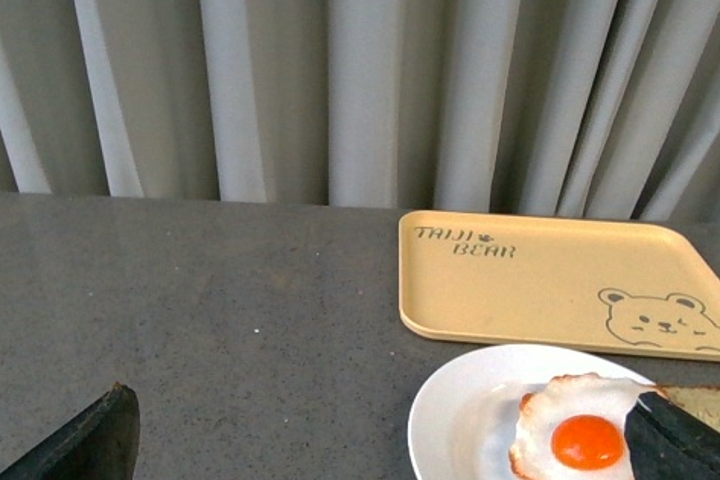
[request] Lining up with the plate @ (469, 454) — what's the left/right and up/down move for the gripper, in cm?
[reply] right: 8.7, down: 22.8
[request] Tell me the along-axis distance from the gripper's tips to the plate @ (469, 454). I need it in cm. Just the number.
[reply] 20.9
